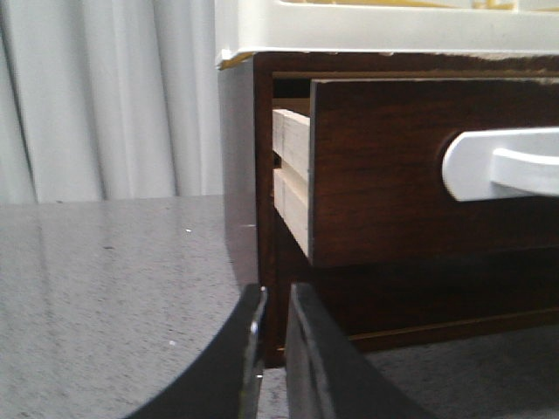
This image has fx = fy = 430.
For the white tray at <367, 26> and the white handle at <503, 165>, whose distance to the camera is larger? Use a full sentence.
Measured from the camera, the farther of the white tray at <367, 26> and the white handle at <503, 165> is the white tray.
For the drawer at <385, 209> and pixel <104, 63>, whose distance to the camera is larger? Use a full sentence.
Measured from the camera, the farther of the drawer at <385, 209> and pixel <104, 63> is pixel <104, 63>.
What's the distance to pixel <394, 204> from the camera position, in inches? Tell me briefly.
Pixel <394, 204> sits 7.4 in from the camera.
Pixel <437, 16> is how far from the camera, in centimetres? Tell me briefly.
Along the camera's viewing axis, pixel <437, 16> is 27.7 cm out.
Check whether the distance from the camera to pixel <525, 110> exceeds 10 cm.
Yes.
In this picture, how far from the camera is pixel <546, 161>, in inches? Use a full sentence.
The estimated depth of pixel <546, 161> from the camera is 6.5 in.
